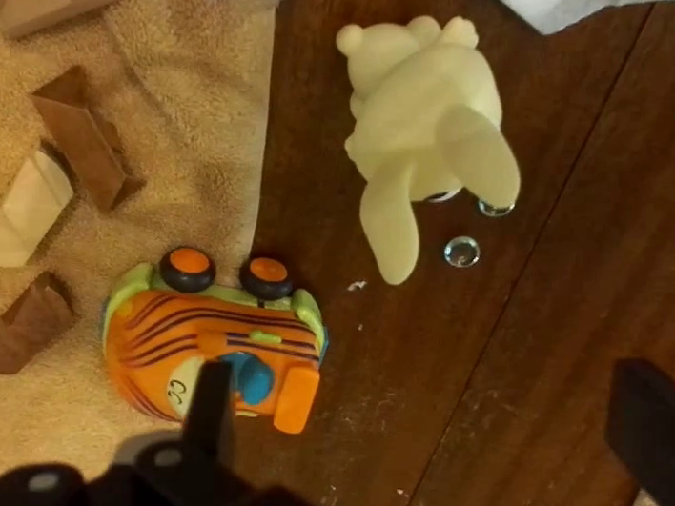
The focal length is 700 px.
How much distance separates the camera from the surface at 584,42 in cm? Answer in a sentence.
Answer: The surface at 584,42 lies at roughly 32.3cm from the camera.
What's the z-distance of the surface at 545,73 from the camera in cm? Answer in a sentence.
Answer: From the viewpoint of this photo, the surface at 545,73 is 33.1cm away.
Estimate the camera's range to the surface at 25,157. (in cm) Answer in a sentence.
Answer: The surface at 25,157 is at a depth of 33.2cm.
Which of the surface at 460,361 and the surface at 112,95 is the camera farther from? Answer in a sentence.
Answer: Of the surface at 460,361 and the surface at 112,95, the camera is farther from the surface at 460,361.
